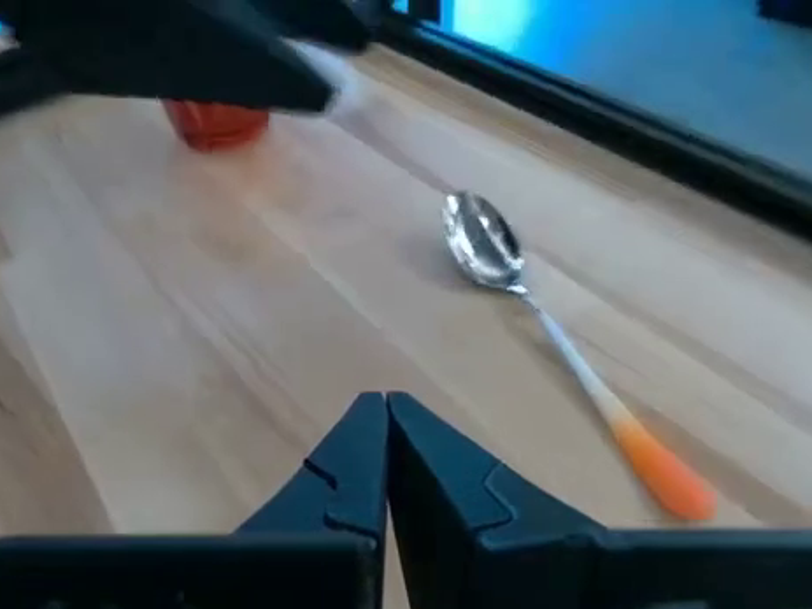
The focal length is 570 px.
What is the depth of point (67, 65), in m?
0.151
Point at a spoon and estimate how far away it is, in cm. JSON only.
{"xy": [483, 239], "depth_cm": 27.2}
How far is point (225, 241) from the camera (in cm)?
31.0
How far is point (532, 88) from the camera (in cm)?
36.1
